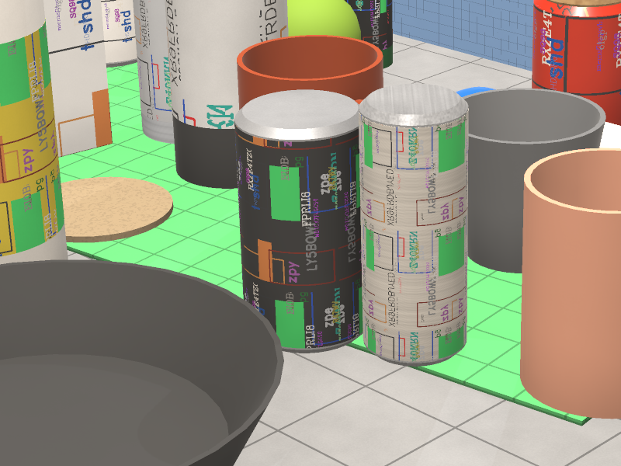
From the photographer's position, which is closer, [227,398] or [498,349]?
[227,398]

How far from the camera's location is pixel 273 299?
2.886 ft

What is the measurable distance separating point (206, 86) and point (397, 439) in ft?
1.09

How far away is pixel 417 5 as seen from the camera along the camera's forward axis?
1629 millimetres

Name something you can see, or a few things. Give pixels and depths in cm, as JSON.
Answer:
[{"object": "can", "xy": [301, 216], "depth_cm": 85.7}]

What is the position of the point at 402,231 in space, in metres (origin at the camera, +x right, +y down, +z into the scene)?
(0.044, -0.001, 0.842)

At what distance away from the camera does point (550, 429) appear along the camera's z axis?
820mm

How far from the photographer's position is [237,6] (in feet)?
3.45

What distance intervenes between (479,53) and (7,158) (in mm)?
763

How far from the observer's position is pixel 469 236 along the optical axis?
981 mm

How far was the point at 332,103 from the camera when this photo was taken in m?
0.88

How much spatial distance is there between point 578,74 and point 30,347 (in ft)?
1.44

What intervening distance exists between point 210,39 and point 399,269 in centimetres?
26.9

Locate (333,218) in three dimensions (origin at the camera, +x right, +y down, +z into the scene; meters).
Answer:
(0.011, -0.007, 0.861)

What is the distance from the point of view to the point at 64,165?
1.14 m

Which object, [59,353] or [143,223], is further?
[143,223]

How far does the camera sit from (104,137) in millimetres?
1171

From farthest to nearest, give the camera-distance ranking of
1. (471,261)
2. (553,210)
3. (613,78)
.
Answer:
1. (613,78)
2. (471,261)
3. (553,210)
